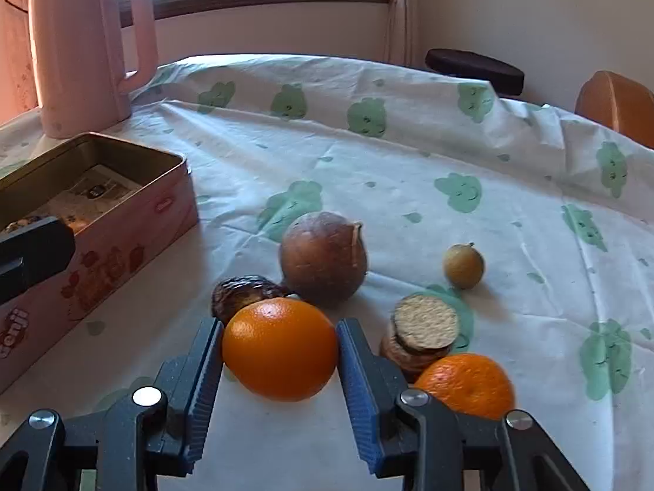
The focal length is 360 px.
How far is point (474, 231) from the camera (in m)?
0.236
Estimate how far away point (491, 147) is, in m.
0.309
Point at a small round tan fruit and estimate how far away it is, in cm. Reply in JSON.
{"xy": [464, 266], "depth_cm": 18.8}
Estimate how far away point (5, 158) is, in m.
0.378
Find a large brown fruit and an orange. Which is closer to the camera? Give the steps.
Large brown fruit: pixel (323, 256), depth ≈ 16.8 cm
Orange: pixel (280, 350), depth ≈ 10.3 cm
Compare the depths: 10.3 < 16.8
Closer: orange
